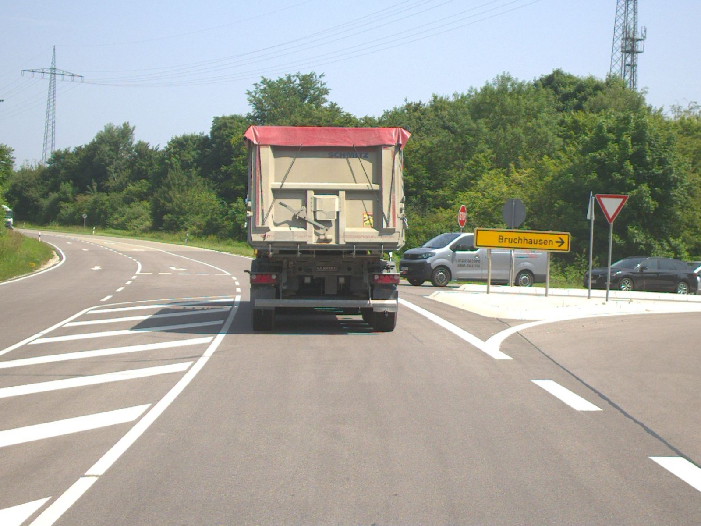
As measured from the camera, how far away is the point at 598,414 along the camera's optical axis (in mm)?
13597

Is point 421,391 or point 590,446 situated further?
point 421,391

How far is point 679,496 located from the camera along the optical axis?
9.06 metres

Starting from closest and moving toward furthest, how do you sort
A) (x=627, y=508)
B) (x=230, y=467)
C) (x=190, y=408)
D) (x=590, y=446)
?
1. (x=627, y=508)
2. (x=230, y=467)
3. (x=590, y=446)
4. (x=190, y=408)

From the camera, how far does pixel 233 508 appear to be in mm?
8521

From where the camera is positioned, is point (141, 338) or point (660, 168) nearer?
point (141, 338)

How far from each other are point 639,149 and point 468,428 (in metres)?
55.7

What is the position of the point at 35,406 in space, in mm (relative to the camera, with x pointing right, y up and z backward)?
(-2821, -1273, -13498)

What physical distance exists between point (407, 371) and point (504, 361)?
2213 mm

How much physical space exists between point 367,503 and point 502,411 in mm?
4872

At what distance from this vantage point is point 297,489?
9093 mm

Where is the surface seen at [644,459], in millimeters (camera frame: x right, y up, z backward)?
(2086, -1383, -10630)

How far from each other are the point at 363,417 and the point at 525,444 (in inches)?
80.1

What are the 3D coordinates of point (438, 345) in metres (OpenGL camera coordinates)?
(1.31, -1.21, -22.23)

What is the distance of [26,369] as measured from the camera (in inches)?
678

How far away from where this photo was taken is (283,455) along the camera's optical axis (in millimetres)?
10573

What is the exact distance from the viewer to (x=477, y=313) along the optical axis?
3110 centimetres

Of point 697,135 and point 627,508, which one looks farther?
point 697,135

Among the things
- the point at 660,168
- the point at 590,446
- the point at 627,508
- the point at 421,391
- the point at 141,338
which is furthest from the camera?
the point at 660,168

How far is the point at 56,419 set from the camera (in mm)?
12600

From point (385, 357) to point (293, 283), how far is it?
468cm

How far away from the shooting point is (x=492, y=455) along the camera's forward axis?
10.7 meters

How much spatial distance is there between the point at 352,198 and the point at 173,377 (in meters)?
7.74
